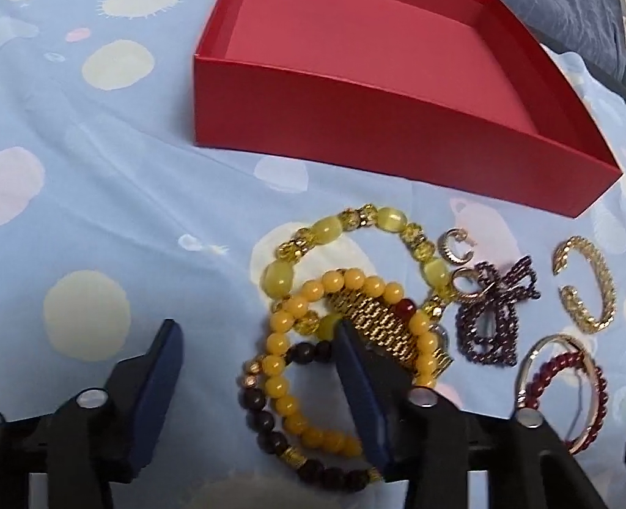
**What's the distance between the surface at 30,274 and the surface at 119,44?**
Around 15.7 centimetres, point to point.

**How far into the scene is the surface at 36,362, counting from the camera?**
The camera is 10.0 centimetres from the surface at 36,362.

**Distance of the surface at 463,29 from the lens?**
About 30.3 centimetres.

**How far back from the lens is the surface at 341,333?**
Looks like 11.3 centimetres.

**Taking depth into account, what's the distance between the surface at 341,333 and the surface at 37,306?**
Best guess: 10.7 centimetres.

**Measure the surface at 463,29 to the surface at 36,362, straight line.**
Around 41.0 centimetres, point to point.

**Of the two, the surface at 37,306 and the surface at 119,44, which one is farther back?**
The surface at 119,44, I'd say.

